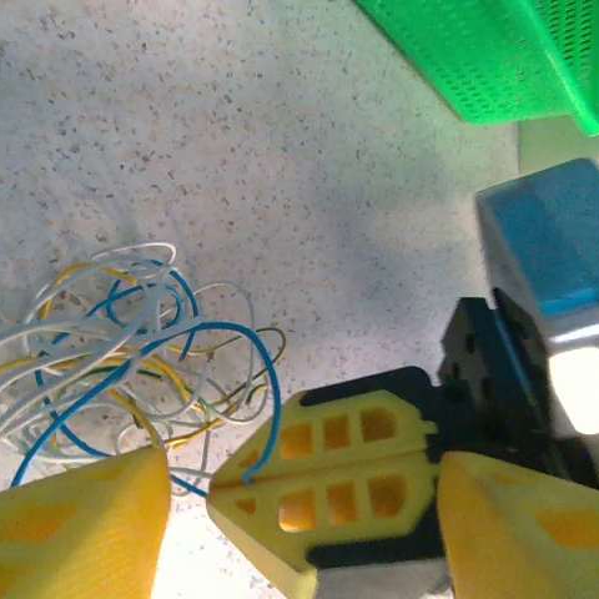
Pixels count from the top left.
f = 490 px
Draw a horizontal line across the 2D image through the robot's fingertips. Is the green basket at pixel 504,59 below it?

No.

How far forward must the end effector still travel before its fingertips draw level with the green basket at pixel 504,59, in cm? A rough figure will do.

The green basket at pixel 504,59: 27 centimeters.

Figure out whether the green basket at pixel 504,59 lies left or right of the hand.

Going by the photo, right.

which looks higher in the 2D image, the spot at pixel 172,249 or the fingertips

In the 2D image, the spot at pixel 172,249 appears higher than the fingertips.

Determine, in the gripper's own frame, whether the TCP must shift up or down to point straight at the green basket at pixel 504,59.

The gripper should go up.

